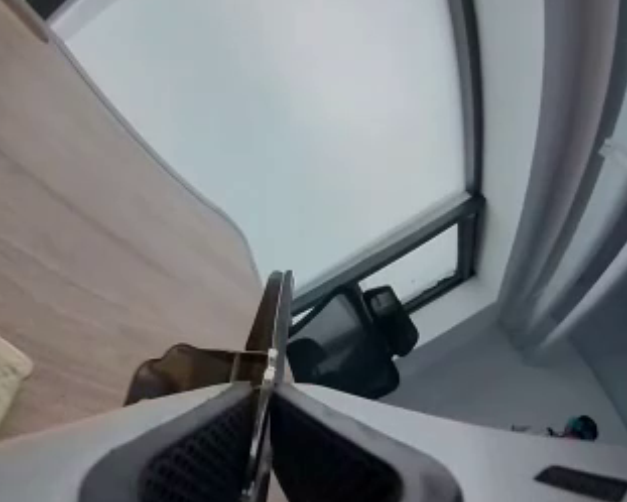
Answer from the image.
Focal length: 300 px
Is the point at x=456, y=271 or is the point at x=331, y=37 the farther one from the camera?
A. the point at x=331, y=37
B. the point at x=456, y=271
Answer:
B. the point at x=456, y=271
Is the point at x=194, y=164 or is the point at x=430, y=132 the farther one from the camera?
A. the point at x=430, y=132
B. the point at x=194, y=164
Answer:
A. the point at x=430, y=132
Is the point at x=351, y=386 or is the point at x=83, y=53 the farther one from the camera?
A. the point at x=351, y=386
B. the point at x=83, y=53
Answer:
A. the point at x=351, y=386
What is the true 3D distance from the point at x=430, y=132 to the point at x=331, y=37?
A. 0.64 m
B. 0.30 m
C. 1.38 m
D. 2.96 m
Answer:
A. 0.64 m
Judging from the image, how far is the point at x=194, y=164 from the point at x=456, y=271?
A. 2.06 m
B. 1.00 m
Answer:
A. 2.06 m
